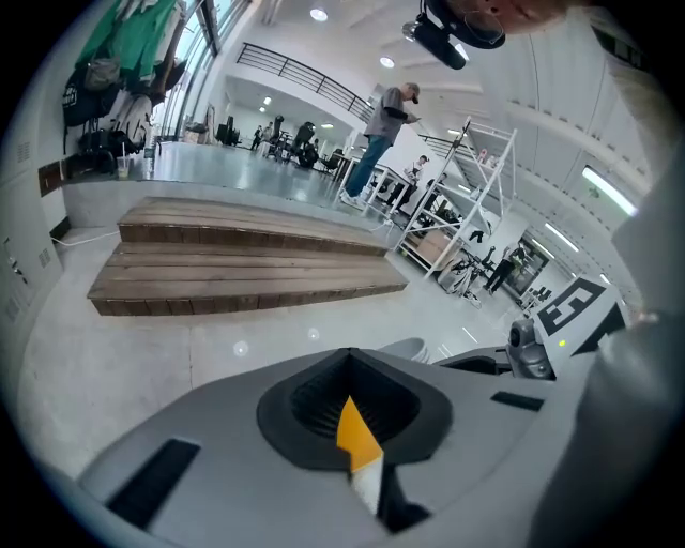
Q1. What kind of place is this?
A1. a large indoor workspace

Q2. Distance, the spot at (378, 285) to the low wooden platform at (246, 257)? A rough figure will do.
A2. 77 cm

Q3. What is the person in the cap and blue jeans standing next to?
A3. a white table

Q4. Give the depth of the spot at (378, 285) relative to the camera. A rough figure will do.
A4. 102 cm

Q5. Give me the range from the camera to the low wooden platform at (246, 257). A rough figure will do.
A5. 69 cm

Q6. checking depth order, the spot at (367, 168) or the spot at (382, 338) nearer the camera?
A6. The spot at (382, 338)

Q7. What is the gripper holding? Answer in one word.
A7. nothing

